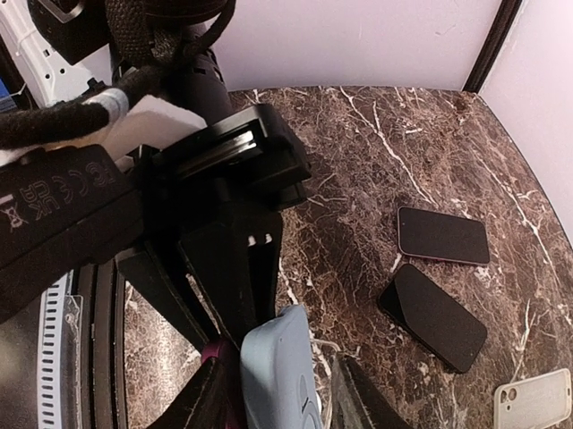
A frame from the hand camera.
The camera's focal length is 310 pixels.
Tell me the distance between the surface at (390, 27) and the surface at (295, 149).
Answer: 54.8cm
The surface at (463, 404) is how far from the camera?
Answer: The surface at (463, 404) sits about 26.2cm away.
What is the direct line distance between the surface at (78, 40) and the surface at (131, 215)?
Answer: ~13.4cm
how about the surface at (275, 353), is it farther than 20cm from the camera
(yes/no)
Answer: No
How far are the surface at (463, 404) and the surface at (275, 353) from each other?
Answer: It comes to 32.2cm.
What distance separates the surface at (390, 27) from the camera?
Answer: That's 48.7cm.
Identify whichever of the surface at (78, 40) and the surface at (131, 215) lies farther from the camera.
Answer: I think the surface at (78, 40).
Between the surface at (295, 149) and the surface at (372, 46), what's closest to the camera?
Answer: The surface at (295, 149) is closer.
